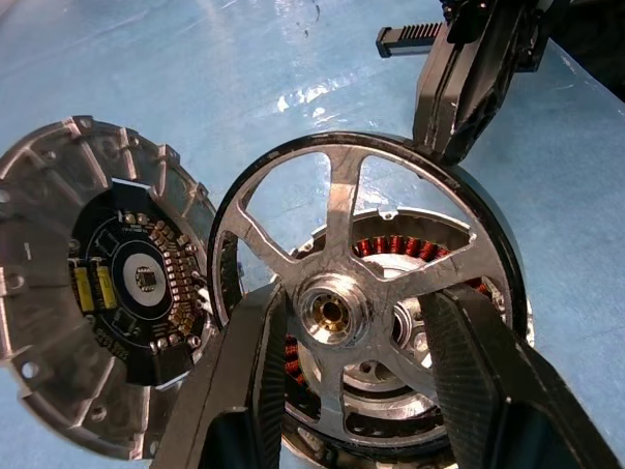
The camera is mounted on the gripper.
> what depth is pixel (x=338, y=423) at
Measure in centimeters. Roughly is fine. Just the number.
11
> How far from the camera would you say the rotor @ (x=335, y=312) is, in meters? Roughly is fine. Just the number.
0.10
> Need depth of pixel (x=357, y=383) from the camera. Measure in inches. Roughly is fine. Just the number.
5
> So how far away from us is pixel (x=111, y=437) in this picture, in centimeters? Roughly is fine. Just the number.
10
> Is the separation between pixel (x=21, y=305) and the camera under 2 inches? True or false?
False
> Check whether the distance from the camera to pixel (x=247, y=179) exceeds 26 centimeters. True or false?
False
